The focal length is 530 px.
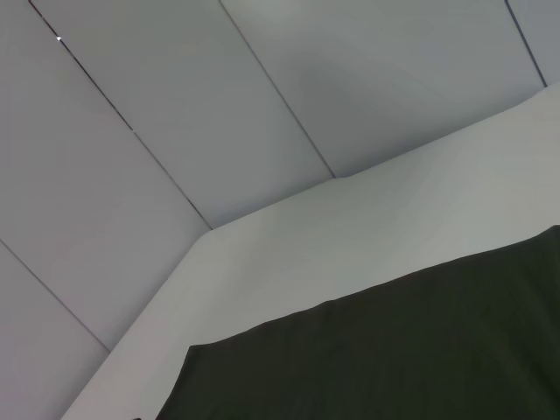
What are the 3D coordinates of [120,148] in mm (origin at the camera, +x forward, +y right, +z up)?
(1143, -354, 136)

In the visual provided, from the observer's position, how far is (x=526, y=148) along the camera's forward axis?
27.27 inches

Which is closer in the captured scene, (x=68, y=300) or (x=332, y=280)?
(x=332, y=280)

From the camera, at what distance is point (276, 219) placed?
1050 millimetres

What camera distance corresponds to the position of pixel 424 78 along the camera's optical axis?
845mm

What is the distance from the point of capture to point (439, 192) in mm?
736

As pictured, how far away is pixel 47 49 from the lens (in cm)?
105.1

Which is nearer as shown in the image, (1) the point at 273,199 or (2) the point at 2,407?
(2) the point at 2,407

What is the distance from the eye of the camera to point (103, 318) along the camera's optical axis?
1031mm

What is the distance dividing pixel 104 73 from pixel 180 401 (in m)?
0.692

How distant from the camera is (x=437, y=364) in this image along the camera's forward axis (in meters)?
0.478

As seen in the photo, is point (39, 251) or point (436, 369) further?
point (39, 251)

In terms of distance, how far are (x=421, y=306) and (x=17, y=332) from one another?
0.694 m

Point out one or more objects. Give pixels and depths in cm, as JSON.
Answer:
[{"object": "grey panelled wall", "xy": [176, 131], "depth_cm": 111.8}]

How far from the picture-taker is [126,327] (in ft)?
3.506

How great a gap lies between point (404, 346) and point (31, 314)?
2.258 feet

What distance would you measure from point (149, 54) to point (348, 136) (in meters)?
0.412

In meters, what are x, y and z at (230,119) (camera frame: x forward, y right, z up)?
(1.046, -0.108, 0.182)
